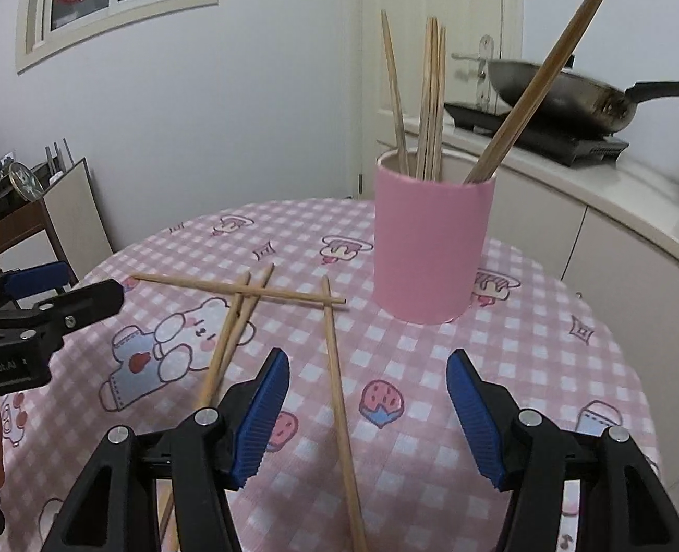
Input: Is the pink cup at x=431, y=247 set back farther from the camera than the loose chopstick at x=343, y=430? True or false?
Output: true
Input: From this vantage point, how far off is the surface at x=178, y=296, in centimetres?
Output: 26.8 cm
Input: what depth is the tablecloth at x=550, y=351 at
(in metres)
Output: 0.193 m
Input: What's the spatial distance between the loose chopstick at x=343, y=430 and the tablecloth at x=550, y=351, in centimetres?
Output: 15.7 cm
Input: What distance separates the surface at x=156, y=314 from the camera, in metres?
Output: 0.249 m
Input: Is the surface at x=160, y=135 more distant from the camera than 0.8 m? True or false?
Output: true
